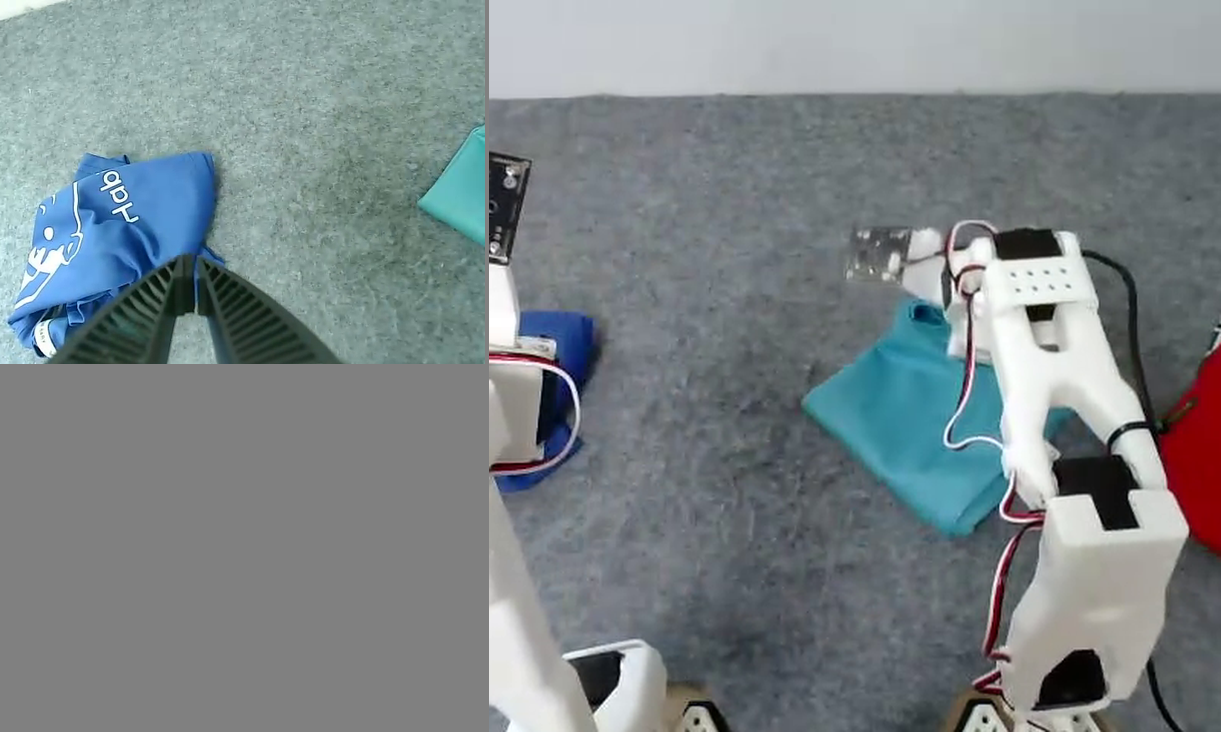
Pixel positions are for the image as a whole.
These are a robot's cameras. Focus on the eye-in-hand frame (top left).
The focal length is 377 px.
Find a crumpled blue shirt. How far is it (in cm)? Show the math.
Position in the image: (121, 222)
Opposite edges: (22, 280), (214, 176)
Span in the image = sqrt((214 - 22)^2 + (280 - 176)^2) = 218 px
Physical span: about 19.1 cm
Depth = focal length * physical span / span in the image = 377 * 19.1 / 218 = 33.0 cm
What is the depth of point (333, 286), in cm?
30.3
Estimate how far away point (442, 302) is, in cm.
28.4
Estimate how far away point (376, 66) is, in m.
0.344
